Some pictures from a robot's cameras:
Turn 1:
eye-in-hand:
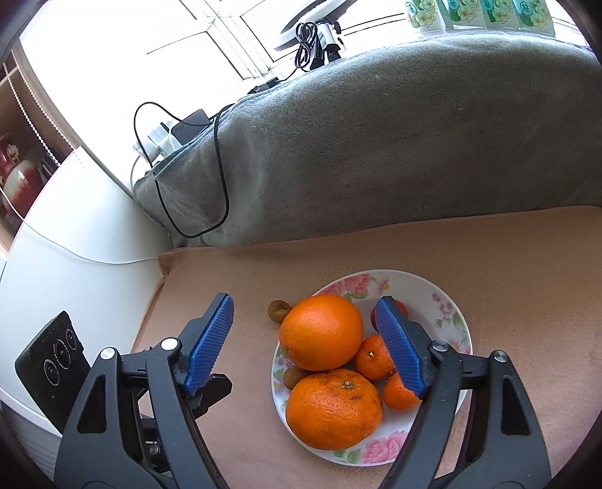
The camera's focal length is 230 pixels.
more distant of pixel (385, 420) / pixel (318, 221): Pixel (318, 221)
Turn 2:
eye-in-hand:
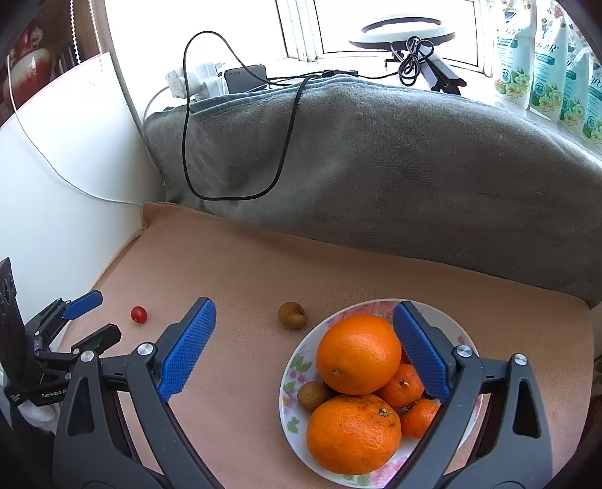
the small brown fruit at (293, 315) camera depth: 22.1 cm
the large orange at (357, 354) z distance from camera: 13.2 cm
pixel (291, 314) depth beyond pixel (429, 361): 15.4 cm
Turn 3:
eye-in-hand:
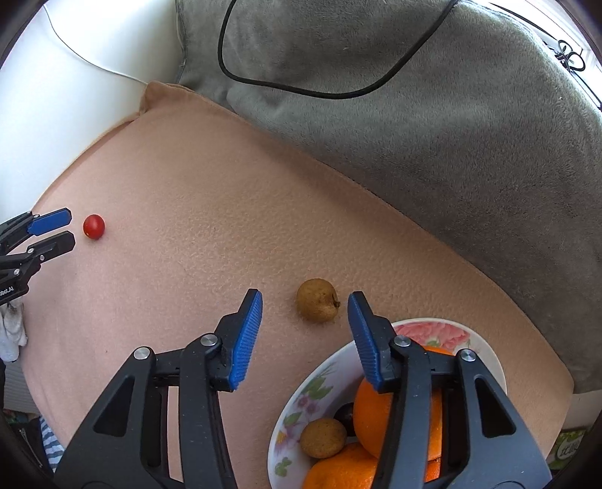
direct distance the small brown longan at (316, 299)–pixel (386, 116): 12.4 cm
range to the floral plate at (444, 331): 12.5 cm
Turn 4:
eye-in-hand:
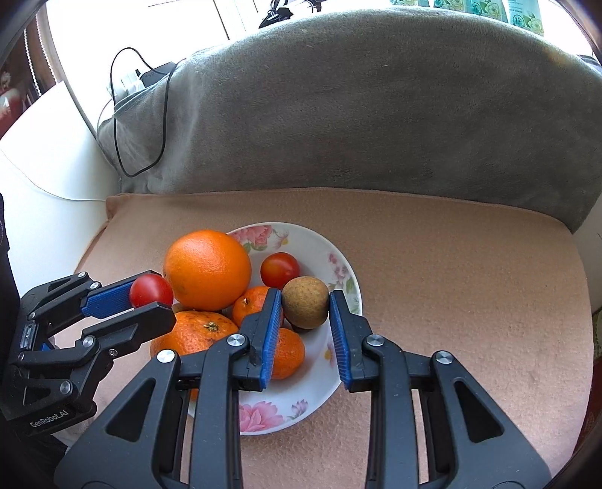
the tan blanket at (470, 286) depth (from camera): 14.6 cm
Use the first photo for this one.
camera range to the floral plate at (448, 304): 15.3 cm
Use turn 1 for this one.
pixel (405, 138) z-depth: 15.4 cm
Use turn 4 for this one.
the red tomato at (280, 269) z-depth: 17.4 cm
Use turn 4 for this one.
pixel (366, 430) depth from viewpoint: 10.8 cm
